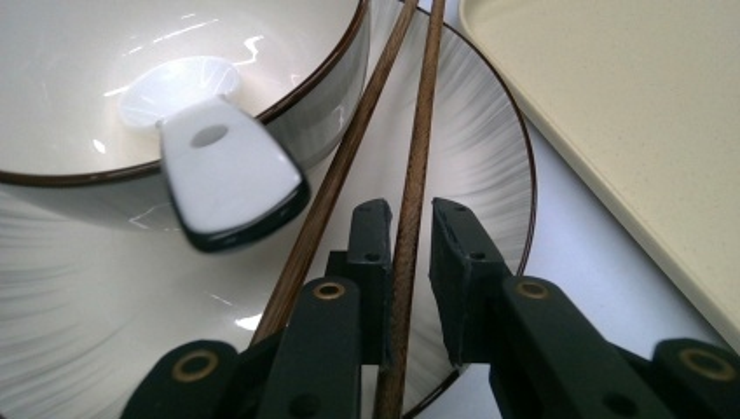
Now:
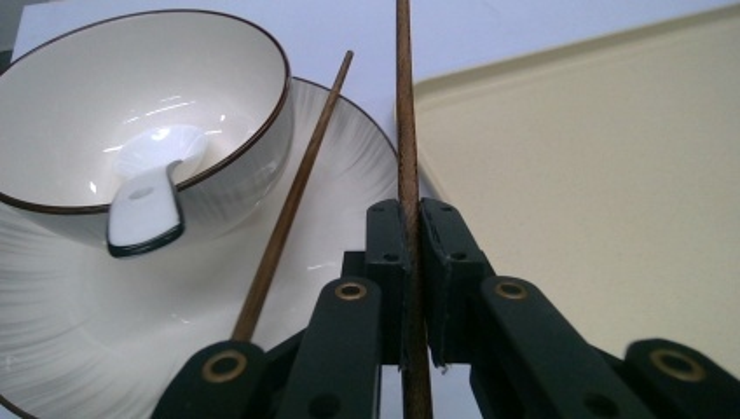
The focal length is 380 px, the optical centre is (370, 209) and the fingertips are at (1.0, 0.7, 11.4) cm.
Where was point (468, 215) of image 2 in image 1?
[576, 143]
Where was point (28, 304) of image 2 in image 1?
[45, 312]
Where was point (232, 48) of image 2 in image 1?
out of view
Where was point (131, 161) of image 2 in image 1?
[142, 108]
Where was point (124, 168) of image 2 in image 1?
[136, 118]
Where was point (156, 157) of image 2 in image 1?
[173, 101]
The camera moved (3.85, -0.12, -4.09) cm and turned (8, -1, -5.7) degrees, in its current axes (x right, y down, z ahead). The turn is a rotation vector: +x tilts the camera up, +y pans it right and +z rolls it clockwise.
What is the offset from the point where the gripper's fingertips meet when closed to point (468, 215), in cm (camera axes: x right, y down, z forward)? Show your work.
In image 1: (576, 143)
Lens distortion: small
With the camera's turn undone = (576, 143) rotated by (-8, 1, 5.7) degrees = (585, 217)
Disparity in x = 585 - 468 = 117 px
Pixels from centre = 585 - 370 = 215 px
Depth = (focal length * move right - pixels from centre * move ahead) / disparity = (380 * 3.85 - 215 * (-4.09)) / 117 = (1463 - (-879.35)) / 117 = 2342.35 / 117 = 20.0 cm
Right of the camera = (x - centre x) * depth / focal length = (468 - 370) * 20.0 / 380 = 5.2 cm
Down from the camera = (y - centre y) * depth / focal length = (215 - 209) * 20.0 / 380 = 0.3 cm
Offset = (right, down, depth) - fingertips = (5.2, 0.3, 20.0) - (1.0, 0.7, 11.4) = (4.2, -0.4, 8.6) cm
Would the fingertips close on that exact spot? no
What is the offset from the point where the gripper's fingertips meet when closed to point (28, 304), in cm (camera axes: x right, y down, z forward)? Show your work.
In image 1: (45, 312)
Lens distortion: small
With the camera's turn undone = (45, 312) rotated by (-8, 1, 5.7) degrees = (31, 335)
Disparity in y = 335 - 304 = 31 px
Pixels from centre = 335 - 209 = 126 px
Depth = (focal length * move down - pixels from centre * move ahead) / disparity = (380 * (-0.12) - 126 * (-4.09)) / 31 = (-45.6 - (-515.34)) / 31 = 469.74 / 31 = 15.2 cm
Right of the camera = (x - centre x) * depth / focal length = (28 - 370) * 15.2 / 380 = -13.7 cm
Down from the camera = (y - centre y) * depth / focal length = (304 - 209) * 15.2 / 380 = 3.8 cm
Offset = (right, down, depth) - fingertips = (-13.7, 3.8, 15.2) - (1.0, 0.7, 11.4) = (-14.7, 3.1, 3.8) cm
Would the fingertips close on that exact spot? no
